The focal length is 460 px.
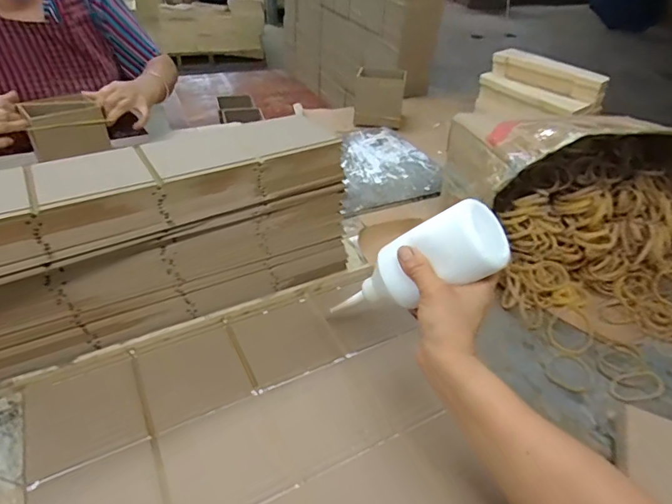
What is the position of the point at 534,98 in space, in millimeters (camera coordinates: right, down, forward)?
(425, -328, 977)

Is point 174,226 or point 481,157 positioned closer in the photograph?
point 174,226

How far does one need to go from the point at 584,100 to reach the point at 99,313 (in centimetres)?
97.0

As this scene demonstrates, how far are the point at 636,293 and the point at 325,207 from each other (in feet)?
1.426

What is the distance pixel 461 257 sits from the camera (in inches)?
15.79

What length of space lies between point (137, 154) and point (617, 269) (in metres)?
0.625

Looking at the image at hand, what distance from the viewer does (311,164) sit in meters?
0.541

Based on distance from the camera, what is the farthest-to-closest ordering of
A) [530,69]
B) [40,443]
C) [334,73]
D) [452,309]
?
[334,73]
[530,69]
[40,443]
[452,309]

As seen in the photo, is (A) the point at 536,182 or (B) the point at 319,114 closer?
(A) the point at 536,182

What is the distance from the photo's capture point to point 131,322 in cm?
52.5

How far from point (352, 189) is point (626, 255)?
44.0 cm

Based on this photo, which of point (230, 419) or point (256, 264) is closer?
point (230, 419)

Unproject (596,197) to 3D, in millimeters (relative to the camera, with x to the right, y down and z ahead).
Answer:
(348, -72, 611)

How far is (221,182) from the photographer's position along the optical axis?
493mm

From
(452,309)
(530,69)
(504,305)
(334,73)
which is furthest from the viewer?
(334,73)

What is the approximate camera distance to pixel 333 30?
4.940 feet

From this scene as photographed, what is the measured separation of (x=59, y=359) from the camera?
49.9 cm

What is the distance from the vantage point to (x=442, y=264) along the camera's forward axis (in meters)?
0.417

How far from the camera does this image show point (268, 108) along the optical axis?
1.711 metres

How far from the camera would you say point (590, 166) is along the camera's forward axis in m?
0.649

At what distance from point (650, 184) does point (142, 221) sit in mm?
662

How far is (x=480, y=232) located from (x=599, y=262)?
32.3 cm

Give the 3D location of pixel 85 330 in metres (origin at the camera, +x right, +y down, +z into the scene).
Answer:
(-0.275, 0.086, 0.502)
